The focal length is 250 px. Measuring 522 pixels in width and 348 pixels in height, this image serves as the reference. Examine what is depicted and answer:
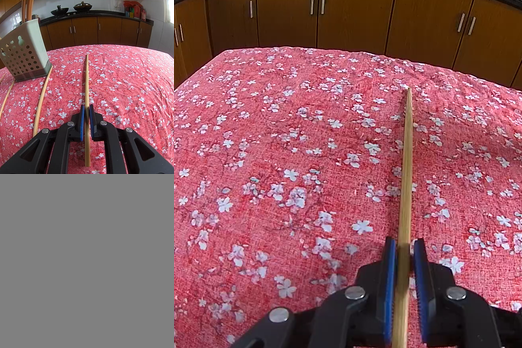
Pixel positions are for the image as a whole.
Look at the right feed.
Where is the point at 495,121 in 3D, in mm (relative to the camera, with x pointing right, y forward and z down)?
(143, 207, -55)

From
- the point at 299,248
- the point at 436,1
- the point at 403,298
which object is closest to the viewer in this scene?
the point at 403,298

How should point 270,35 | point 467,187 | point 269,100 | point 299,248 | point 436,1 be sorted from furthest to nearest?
point 270,35, point 436,1, point 269,100, point 467,187, point 299,248

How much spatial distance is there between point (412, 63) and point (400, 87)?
0.237 ft

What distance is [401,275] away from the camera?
4.39 inches

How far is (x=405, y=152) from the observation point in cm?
16.9

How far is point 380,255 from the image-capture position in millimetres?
122

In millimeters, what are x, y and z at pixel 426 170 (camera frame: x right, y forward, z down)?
(53, 162, -3)

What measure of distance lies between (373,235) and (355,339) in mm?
70

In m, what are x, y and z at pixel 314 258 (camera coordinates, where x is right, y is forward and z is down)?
(-0.018, 0.121, 0.043)

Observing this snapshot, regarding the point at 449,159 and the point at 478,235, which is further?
the point at 449,159

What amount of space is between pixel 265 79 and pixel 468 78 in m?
0.24

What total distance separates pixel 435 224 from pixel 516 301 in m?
0.07

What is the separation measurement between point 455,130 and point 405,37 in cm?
111.6

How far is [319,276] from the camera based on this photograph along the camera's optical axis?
0.375 ft

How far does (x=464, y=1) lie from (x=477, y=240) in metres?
1.23

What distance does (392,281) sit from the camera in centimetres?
8.5

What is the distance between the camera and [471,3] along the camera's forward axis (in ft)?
2.81

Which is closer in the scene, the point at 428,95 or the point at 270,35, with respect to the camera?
the point at 428,95

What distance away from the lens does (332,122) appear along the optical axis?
0.637 feet

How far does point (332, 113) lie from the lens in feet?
0.66

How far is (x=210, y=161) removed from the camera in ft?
0.54

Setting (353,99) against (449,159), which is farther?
(353,99)
